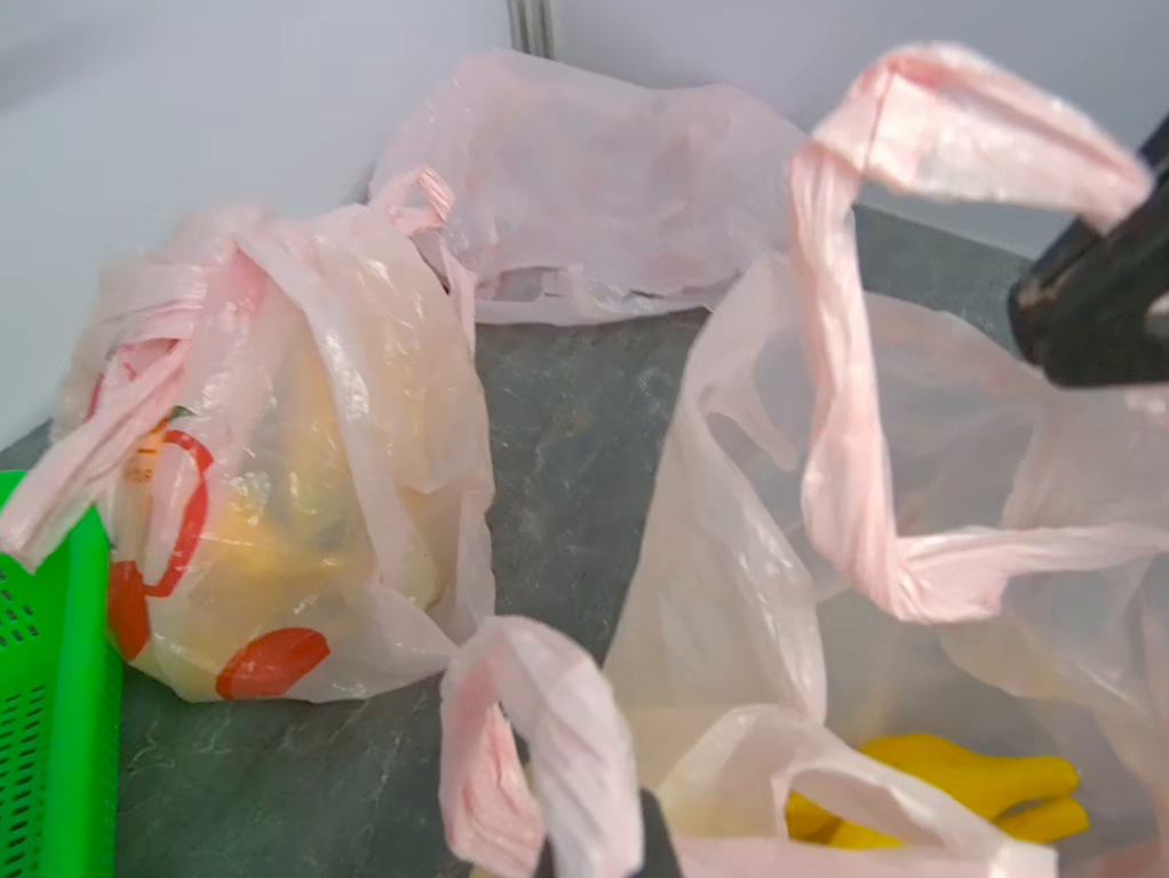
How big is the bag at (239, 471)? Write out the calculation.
Actual size ≈ 21.6 cm
Opposite edges: (220, 210), (257, 697)
Size in pixels = √((257 − 220)² + (697 − 210)²) = 488 px
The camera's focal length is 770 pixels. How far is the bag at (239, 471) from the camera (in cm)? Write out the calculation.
Depth = focal length × actual size / size in pixels = 770 × 21.6 / 488 = 34.1 cm
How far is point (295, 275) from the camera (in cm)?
34.0
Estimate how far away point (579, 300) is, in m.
0.526
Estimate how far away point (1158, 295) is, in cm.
10.3
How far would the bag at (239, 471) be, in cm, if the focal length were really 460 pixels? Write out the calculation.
Depth = focal length × actual size / size in pixels = 460 × 21.6 / 488 = 20.4 cm
